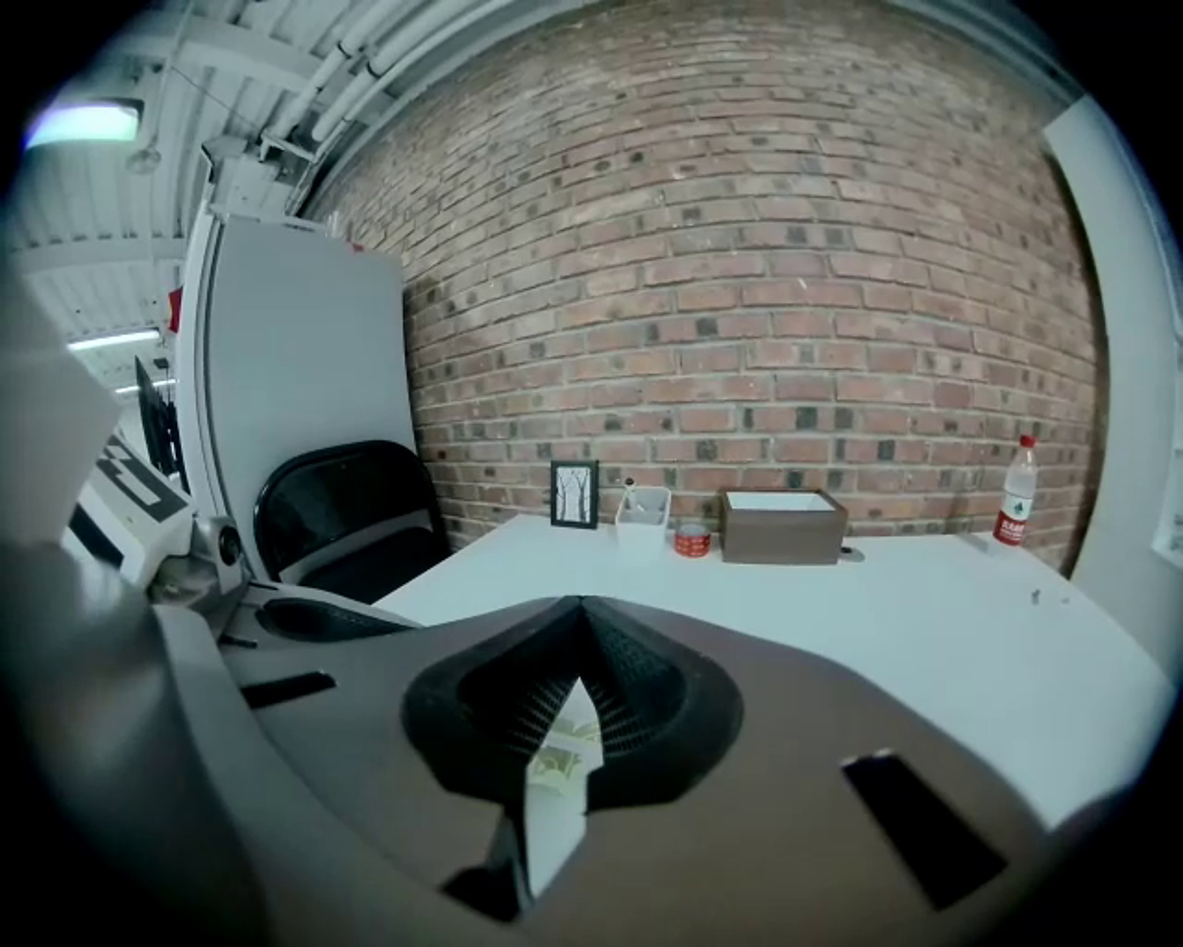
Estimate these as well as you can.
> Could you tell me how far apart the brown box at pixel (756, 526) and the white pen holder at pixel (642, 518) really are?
20.9 cm
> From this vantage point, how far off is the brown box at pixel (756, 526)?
39.0 cm
